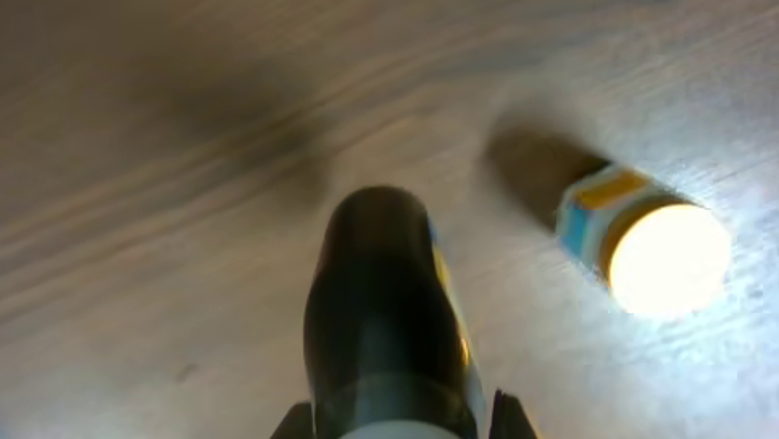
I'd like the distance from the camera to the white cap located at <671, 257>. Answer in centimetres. 16.6 centimetres
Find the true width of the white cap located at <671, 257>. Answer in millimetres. 38 millimetres
